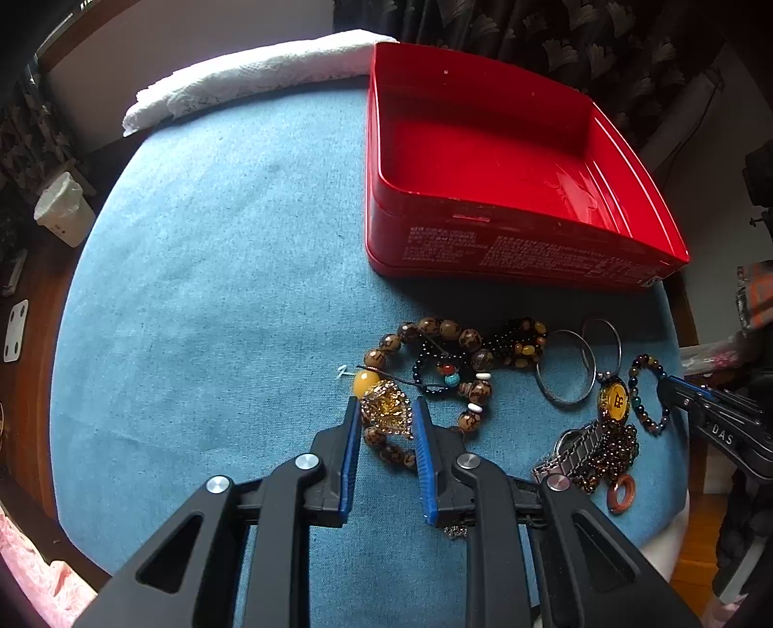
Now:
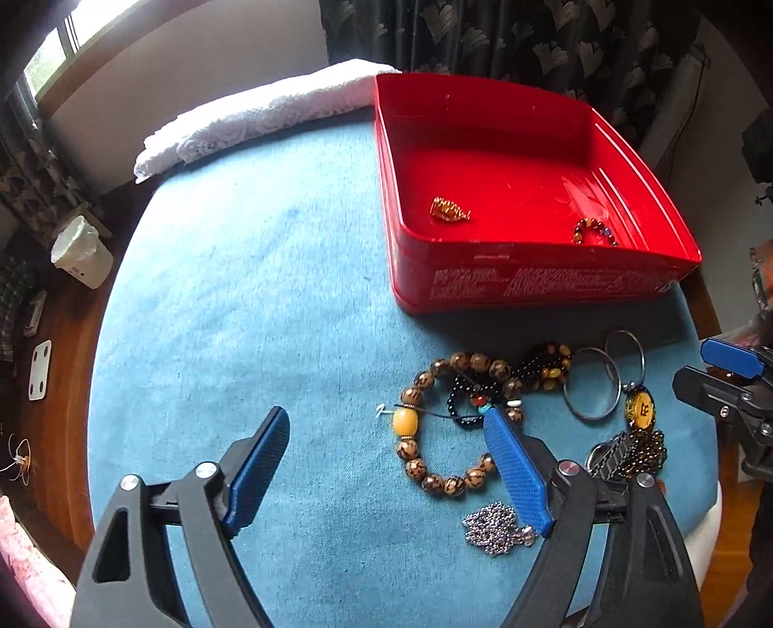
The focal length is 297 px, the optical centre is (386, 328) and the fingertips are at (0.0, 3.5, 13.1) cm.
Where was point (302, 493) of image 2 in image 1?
[255, 455]
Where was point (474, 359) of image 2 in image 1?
[444, 326]
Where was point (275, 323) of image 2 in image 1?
[242, 275]
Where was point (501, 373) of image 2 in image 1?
[471, 343]
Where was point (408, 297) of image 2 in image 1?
[380, 257]
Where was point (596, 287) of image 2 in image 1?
[578, 270]
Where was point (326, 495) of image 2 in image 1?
[279, 459]
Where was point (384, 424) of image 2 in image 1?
[344, 386]
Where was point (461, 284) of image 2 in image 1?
[437, 246]
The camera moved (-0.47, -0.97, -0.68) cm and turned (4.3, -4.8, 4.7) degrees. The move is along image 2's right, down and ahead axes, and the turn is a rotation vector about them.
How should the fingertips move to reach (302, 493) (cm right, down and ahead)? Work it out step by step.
Match in image 1: (255, 455)
Lens distortion: too large to triangulate
Estimated depth ≈ 13.7 cm
Right of the camera ≈ -4.5 cm
Down from the camera ≈ 8.9 cm
Offset = (right, down, depth) − fingertips = (-4.5, 8.9, 13.7) − (0.0, 3.5, 13.1) = (-4.5, 5.4, 0.6) cm
Between the fingers? no
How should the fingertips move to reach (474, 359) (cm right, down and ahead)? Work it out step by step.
Match in image 1: (444, 326)
Lens distortion: too large to triangulate
Estimated depth ≈ 15.1 cm
Right of the camera = (x − centre x) × depth / focal length = (474 − 386) × 15.1 / 297 = 4.5 cm
Down from the camera = (y − centre y) × depth / focal length = (359 − 328) × 15.1 / 297 = 1.6 cm
Offset = (right, down, depth) − fingertips = (4.5, 1.6, 15.1) − (0.0, 3.5, 13.1) = (4.5, -1.9, 2.0) cm
Between the fingers? no
